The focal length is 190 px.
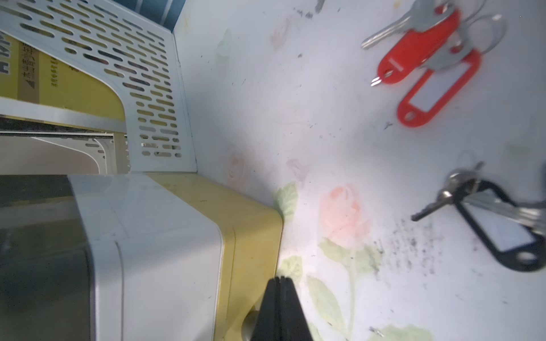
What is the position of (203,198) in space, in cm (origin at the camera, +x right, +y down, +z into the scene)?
(-7.6, 2.2, 20.2)

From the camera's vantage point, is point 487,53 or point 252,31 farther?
point 252,31

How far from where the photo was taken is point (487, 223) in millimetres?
107

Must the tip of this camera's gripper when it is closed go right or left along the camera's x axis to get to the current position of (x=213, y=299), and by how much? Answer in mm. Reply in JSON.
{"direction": "left", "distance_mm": 48}

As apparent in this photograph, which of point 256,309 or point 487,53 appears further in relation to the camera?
point 256,309

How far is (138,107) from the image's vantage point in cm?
27.9

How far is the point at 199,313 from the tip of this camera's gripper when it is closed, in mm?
83

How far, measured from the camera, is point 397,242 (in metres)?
0.14

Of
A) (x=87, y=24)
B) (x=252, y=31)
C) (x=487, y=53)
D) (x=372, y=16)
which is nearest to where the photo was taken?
(x=487, y=53)

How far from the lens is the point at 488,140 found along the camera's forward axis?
4.23 inches

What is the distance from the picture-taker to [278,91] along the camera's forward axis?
0.20 meters

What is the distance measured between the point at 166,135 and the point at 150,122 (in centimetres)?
2.7

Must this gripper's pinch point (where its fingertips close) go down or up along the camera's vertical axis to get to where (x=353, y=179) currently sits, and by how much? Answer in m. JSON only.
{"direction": "up", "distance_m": 0.049}

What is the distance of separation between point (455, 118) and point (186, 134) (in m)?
0.33

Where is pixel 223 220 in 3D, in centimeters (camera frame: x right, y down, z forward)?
(-4.3, 3.4, 15.8)

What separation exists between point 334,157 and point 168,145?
254 millimetres

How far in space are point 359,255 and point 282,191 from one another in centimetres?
9.0

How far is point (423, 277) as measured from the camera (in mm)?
128

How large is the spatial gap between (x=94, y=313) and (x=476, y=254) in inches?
8.10

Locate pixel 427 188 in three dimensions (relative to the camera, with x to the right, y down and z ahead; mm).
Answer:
(99, 7, 125)

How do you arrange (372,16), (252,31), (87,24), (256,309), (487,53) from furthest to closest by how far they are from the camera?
(87,24) > (252,31) > (256,309) > (372,16) > (487,53)

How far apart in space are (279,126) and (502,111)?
15.7cm

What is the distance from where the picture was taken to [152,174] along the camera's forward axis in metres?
0.26

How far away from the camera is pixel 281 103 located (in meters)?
0.20

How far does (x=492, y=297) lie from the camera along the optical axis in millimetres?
108

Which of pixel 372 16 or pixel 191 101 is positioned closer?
pixel 372 16

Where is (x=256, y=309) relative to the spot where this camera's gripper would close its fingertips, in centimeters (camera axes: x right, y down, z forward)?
(-2.1, 7.5, 9.9)
